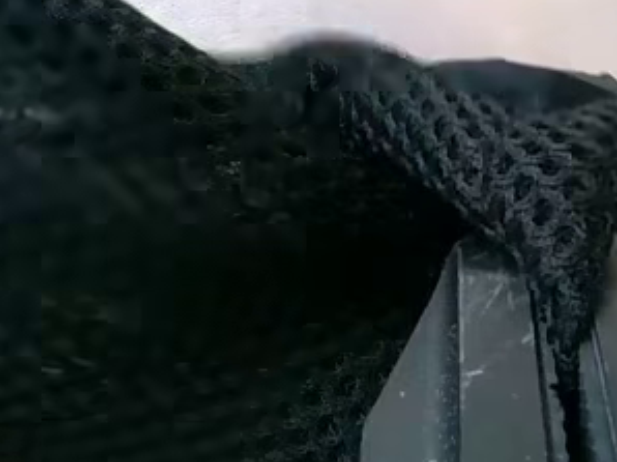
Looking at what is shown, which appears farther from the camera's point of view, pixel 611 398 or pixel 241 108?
pixel 241 108

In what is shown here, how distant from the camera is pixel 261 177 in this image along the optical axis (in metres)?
0.093

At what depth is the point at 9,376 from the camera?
0.095m

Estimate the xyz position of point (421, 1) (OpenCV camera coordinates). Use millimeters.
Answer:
(28, -58, 203)

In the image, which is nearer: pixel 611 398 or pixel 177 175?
pixel 611 398

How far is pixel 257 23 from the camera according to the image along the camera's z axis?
0.178 m

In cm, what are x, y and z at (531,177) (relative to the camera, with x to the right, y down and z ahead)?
(2.0, -0.5, 7.3)

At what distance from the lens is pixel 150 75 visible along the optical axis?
0.299 feet

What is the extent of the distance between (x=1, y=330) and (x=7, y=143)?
0.065 feet

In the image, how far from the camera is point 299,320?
99 millimetres

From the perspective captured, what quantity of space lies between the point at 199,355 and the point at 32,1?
0.141ft

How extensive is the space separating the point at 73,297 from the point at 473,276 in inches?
1.78

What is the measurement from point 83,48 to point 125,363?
3.5cm

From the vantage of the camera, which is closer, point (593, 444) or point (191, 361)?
point (593, 444)

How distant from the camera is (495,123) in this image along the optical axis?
0.081 metres

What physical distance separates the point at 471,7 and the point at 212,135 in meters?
0.139

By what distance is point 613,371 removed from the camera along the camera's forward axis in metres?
0.061

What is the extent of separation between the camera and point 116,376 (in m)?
0.097

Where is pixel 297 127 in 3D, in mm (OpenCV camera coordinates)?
(-1, -12, 94)

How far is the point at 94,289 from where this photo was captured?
0.306 ft
